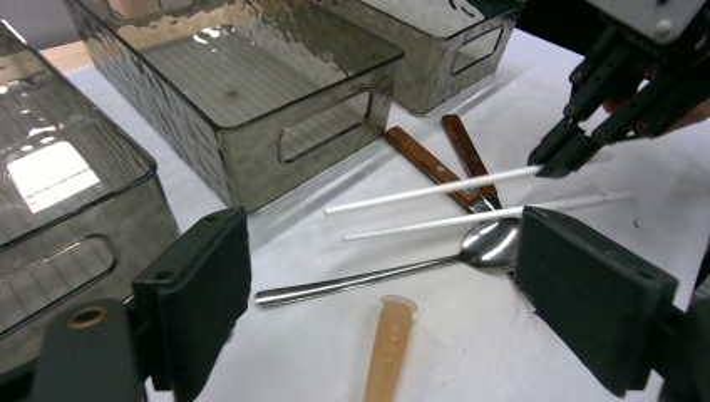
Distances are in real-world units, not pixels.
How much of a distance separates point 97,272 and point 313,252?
12.5cm

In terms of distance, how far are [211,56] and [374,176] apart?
22.9 cm

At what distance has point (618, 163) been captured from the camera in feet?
1.081

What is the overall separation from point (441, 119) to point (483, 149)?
51 mm

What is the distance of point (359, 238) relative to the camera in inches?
9.63

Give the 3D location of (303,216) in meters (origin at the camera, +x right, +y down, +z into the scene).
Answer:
(-0.036, 0.011, 0.253)

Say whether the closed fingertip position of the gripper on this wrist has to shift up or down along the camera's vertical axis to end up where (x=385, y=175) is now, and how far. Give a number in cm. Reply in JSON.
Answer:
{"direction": "up", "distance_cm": 2.8}

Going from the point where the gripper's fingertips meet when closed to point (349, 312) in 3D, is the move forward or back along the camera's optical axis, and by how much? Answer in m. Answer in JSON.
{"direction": "forward", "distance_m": 0.098}

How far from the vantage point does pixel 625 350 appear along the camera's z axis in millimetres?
66

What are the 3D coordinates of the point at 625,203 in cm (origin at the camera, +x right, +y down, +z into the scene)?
(22.1, 0.2, 29.5)

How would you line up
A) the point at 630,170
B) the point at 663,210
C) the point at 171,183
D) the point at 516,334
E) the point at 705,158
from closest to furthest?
the point at 516,334
the point at 171,183
the point at 663,210
the point at 630,170
the point at 705,158

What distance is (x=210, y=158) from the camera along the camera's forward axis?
0.225 metres

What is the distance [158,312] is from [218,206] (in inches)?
7.82

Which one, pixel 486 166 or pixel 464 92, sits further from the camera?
pixel 464 92

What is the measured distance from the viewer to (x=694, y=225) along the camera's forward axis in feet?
0.940

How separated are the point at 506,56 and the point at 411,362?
0.398m

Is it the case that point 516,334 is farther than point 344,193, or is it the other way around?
point 344,193

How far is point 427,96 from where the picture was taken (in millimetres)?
329

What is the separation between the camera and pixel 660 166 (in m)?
0.333

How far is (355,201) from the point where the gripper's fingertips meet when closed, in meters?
0.154

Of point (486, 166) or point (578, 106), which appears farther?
point (486, 166)

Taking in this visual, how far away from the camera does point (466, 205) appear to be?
266 millimetres

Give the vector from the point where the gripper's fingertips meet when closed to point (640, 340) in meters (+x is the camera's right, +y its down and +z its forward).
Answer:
(0.040, 0.017, -0.050)

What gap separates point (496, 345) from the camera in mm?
207

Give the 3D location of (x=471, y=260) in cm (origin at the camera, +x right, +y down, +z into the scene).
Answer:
(7.6, 3.9, 23.8)

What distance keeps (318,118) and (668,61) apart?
23.8cm

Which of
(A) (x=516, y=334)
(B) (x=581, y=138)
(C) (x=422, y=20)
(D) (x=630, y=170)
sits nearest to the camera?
(A) (x=516, y=334)
